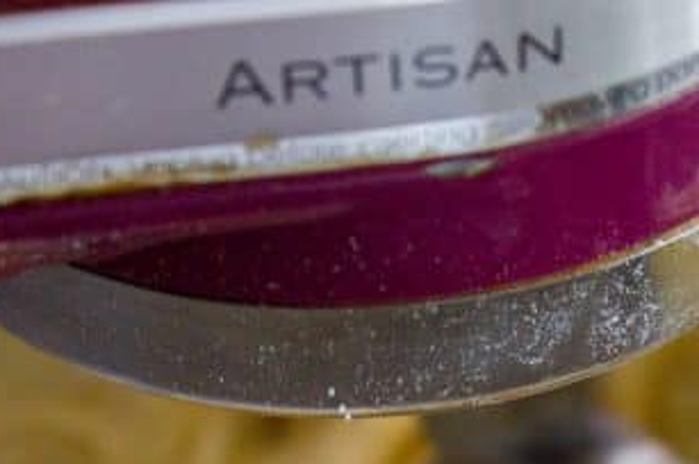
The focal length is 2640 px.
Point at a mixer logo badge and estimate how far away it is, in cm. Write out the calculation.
Position in the image: (390, 71)
Edges: (221, 89), (563, 48)
Span in pixels = sqrt((563 - 221)^2 + (89 - 48)^2) = 344 px
Actual span ≈ 4.3 cm
Distance from the camera = focal length * actual span / span in pixels = 2640 * 4.3 / 344 = 33.0 cm
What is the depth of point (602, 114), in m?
0.34
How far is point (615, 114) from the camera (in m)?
0.34
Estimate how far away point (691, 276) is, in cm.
36.8
